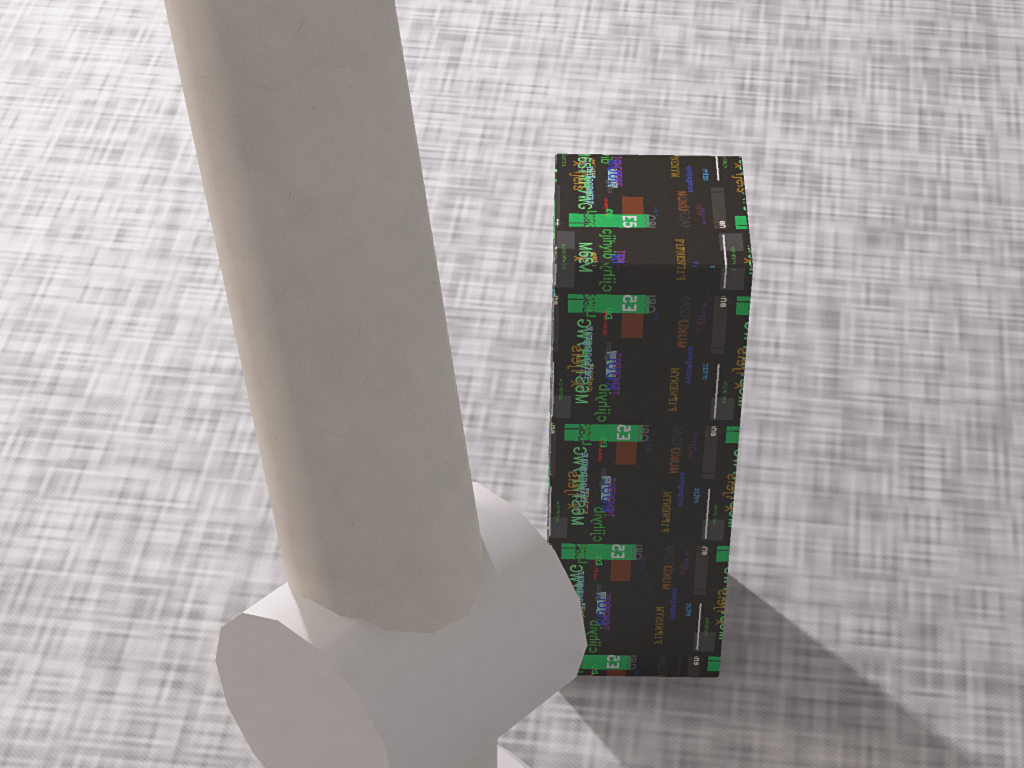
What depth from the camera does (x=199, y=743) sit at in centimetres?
101.4

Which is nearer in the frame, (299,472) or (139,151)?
(299,472)

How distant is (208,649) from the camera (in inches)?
41.56

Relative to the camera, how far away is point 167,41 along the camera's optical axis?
1436 mm

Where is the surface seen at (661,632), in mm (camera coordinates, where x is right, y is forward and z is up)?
(61, 1028, -102)

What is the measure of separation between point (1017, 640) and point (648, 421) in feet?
0.705

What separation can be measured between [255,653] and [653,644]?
234 millimetres

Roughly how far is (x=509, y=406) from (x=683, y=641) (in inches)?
7.58

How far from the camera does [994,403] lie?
3.893 feet

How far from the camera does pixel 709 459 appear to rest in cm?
96.9

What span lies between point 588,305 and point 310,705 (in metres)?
0.187

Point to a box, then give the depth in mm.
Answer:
[647,402], 952 mm

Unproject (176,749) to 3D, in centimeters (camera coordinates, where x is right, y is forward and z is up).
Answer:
(-13.5, 101.1, -14.7)

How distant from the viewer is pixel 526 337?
1.224 m

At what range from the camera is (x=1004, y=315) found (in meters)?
1.240

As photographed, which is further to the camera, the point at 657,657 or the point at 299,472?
the point at 657,657

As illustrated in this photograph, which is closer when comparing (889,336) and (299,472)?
(299,472)

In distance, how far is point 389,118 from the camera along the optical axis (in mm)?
748
